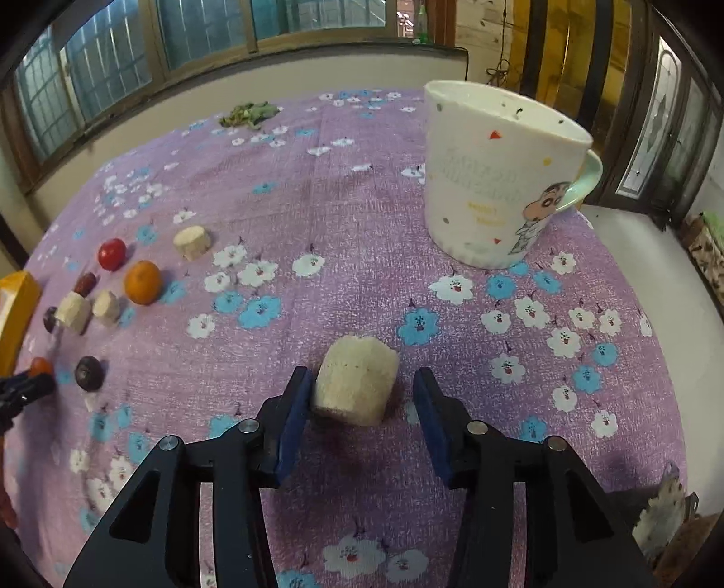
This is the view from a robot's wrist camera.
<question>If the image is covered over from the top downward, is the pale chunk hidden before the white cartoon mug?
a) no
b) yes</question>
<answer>a)</answer>
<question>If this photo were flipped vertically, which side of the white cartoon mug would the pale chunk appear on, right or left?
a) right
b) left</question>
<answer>b)</answer>
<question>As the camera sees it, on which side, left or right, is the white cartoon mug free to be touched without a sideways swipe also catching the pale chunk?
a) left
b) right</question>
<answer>b)</answer>
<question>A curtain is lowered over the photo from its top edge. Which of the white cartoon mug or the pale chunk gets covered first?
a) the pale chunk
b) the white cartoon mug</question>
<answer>b)</answer>
